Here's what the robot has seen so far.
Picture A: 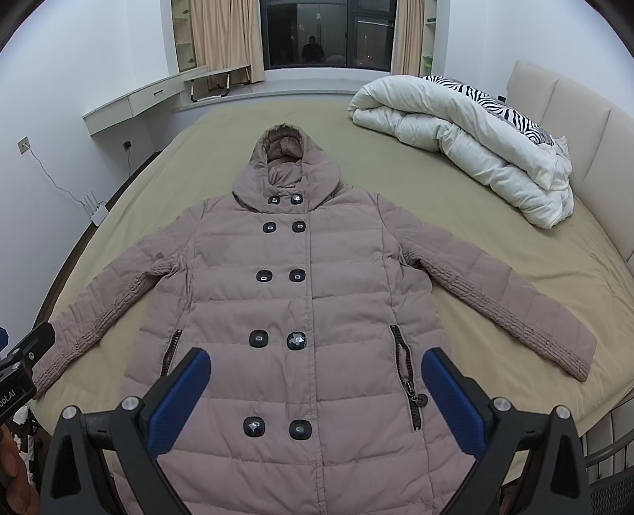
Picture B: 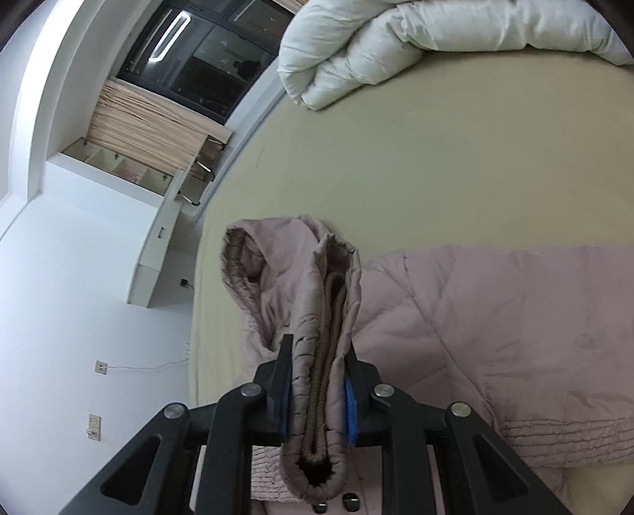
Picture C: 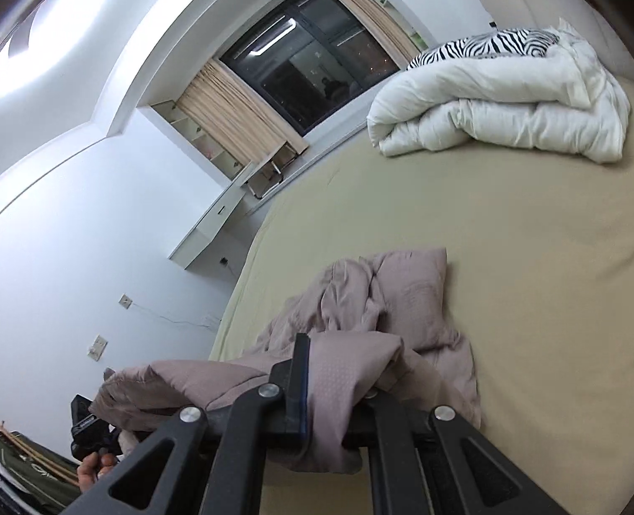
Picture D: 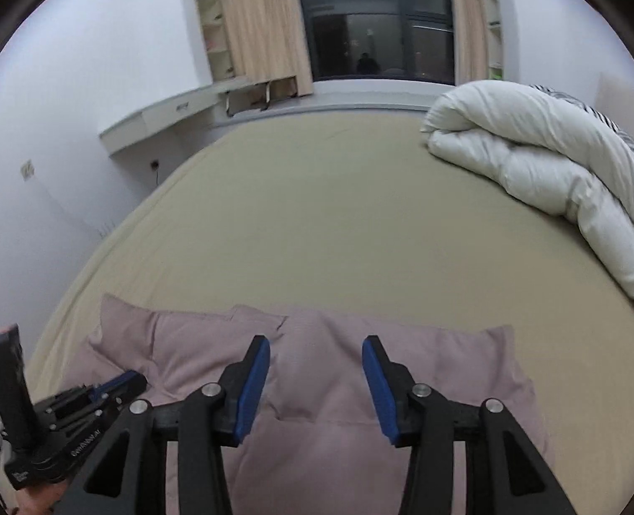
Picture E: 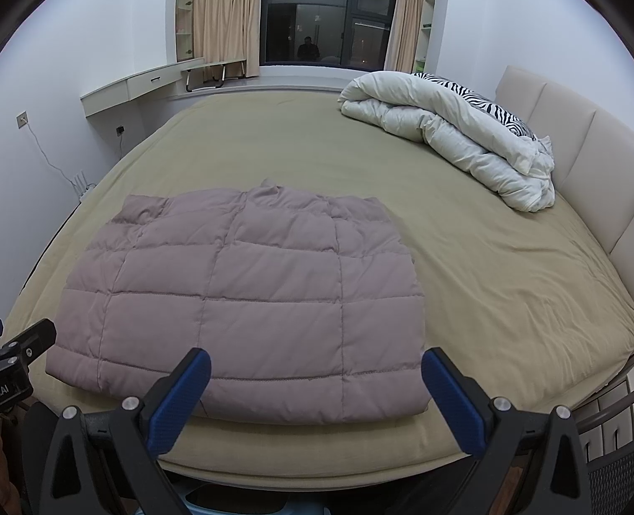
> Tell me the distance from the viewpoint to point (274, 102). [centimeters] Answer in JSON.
{"result_cm": 118.2}
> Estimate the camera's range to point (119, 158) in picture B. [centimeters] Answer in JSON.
{"result_cm": 205.1}
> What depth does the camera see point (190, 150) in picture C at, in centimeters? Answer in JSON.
{"result_cm": 226.6}
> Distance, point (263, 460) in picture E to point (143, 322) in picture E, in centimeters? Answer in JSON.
{"result_cm": 19.0}
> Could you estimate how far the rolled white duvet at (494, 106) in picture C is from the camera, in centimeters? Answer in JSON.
{"result_cm": 46.7}
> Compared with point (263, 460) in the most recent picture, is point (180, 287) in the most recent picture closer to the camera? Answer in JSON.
{"result": false}
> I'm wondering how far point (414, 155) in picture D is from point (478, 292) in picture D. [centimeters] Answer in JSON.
{"result_cm": 49.3}
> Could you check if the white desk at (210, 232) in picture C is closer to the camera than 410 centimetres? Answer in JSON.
{"result": true}
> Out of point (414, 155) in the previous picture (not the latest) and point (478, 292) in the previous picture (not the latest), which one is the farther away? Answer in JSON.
{"result": "point (414, 155) in the previous picture (not the latest)"}
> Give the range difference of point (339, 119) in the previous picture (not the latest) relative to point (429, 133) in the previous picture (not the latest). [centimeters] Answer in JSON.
{"result_cm": 38.2}
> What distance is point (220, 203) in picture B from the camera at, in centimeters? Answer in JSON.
{"result_cm": 120.6}
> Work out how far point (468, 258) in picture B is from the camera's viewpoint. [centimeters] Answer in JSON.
{"result_cm": 20.7}
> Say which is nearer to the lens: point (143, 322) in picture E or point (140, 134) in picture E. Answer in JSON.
{"result": "point (143, 322) in picture E"}
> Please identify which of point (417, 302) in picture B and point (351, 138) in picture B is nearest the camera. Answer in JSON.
{"result": "point (417, 302) in picture B"}
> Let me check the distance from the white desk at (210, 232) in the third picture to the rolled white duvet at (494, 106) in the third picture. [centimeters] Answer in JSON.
{"result_cm": 201.5}
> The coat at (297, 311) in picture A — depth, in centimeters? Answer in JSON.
{"result_cm": 35.8}
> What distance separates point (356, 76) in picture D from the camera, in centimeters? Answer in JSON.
{"result_cm": 228.5}
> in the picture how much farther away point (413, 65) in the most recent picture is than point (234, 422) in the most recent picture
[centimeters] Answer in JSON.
{"result_cm": 226.8}
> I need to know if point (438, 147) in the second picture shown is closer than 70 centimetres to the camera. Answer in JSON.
{"result": true}
